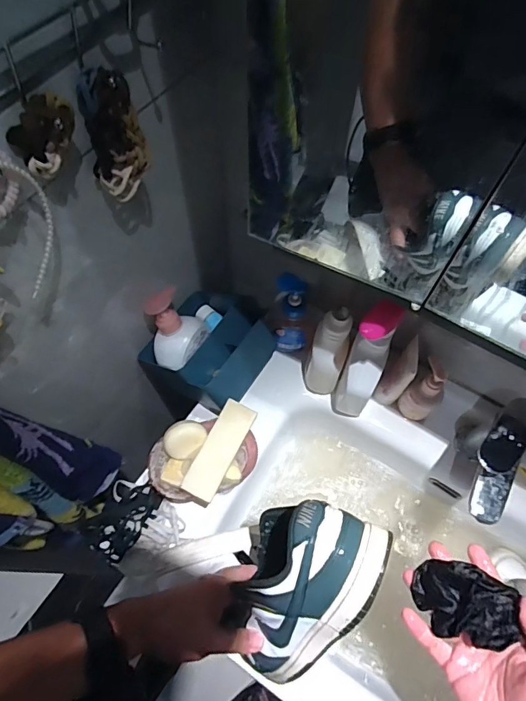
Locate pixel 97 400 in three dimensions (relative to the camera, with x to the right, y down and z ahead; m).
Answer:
(-0.257, 0.078, 0.681)

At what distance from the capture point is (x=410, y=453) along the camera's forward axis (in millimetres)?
722

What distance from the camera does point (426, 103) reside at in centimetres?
79.1

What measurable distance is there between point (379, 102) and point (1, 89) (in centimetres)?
61.0

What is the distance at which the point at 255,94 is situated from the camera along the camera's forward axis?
0.635 m

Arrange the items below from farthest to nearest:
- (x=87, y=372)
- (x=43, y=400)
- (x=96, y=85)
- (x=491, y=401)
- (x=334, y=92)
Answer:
1. (x=334, y=92)
2. (x=491, y=401)
3. (x=87, y=372)
4. (x=43, y=400)
5. (x=96, y=85)

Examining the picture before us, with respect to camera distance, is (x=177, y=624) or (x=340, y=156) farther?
(x=340, y=156)

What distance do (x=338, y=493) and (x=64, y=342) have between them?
0.491m

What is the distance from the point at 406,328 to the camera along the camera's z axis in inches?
24.78

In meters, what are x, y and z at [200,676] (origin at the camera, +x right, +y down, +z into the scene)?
(-0.175, 0.911, 1.226)

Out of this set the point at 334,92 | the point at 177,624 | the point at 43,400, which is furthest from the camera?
the point at 334,92

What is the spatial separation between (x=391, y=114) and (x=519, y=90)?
0.202 meters

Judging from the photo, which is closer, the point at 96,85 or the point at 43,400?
the point at 96,85

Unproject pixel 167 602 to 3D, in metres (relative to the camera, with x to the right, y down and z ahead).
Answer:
(-0.094, 0.246, 0.428)

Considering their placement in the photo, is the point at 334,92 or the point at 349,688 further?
the point at 334,92

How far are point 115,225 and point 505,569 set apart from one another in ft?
2.444

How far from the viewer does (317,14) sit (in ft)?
5.968

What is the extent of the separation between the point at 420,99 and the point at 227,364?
599mm

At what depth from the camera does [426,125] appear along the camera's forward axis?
31.90 inches

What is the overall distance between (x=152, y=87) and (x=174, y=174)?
0.116 m

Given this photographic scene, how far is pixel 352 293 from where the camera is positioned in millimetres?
686

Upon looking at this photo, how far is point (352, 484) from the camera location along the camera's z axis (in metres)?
0.745

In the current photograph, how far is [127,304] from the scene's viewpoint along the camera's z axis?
0.627m
